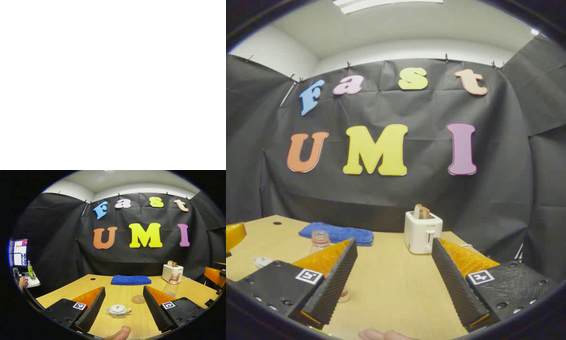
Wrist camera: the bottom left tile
Check if point (118, 262) is closer to camera than point (101, 202). Write 1 for yes and 0 for no. 1
Need depth of point (152, 223) from the camera. Report lengths in inches. Roughly is fine. Reply in plain English. The camera is 25 inches from point (152, 223).
Report the depth value at point (83, 277). Report lengths in inches. Roughly is fine. Reply in plain English. I'd estimate 25 inches.
